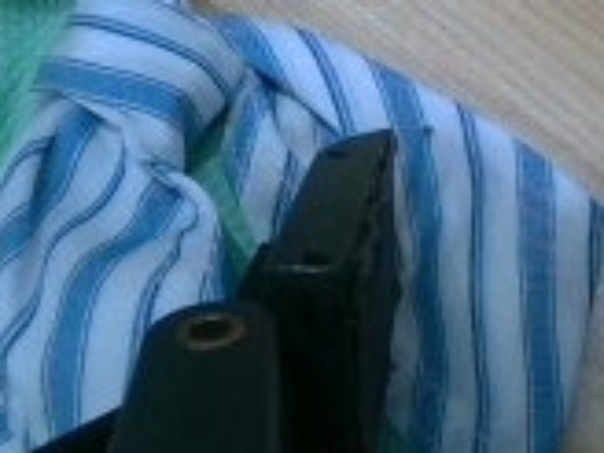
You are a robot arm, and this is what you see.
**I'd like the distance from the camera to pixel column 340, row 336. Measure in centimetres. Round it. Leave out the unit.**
7

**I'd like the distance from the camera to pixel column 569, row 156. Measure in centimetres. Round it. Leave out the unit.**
11

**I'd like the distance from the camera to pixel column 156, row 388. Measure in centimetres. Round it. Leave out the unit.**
6

